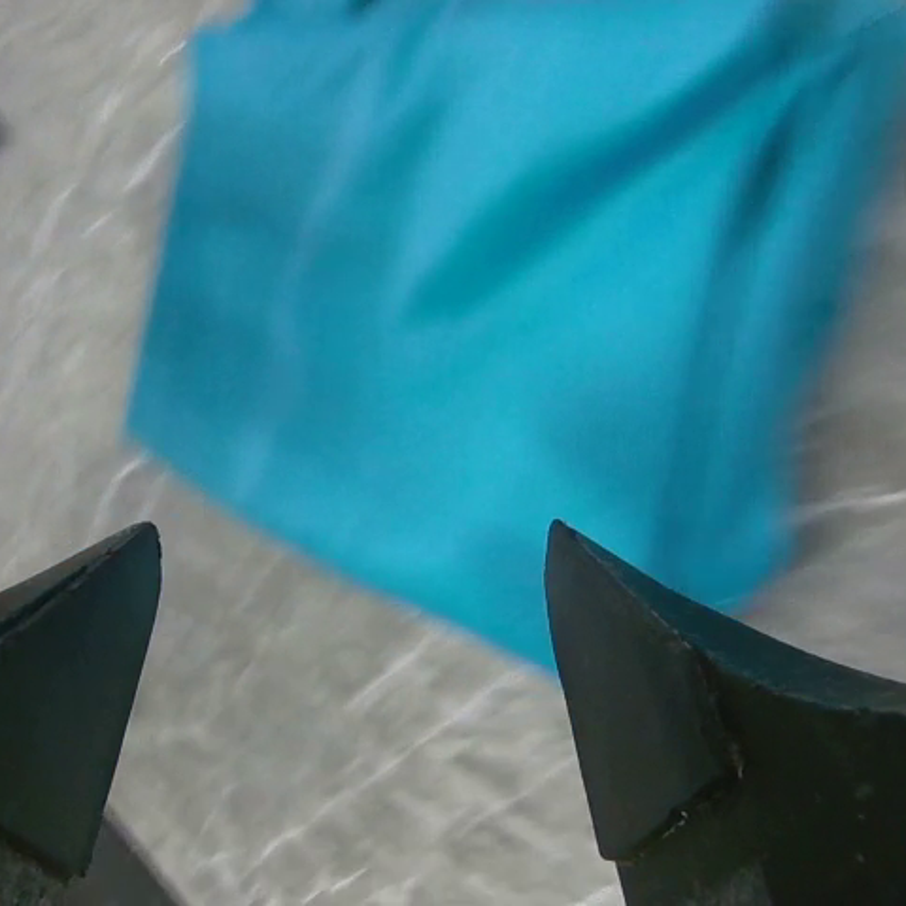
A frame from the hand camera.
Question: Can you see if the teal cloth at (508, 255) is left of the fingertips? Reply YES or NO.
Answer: NO

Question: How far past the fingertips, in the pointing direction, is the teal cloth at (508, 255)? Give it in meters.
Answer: 0.093 m

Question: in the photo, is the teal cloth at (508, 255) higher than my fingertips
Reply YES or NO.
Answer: YES

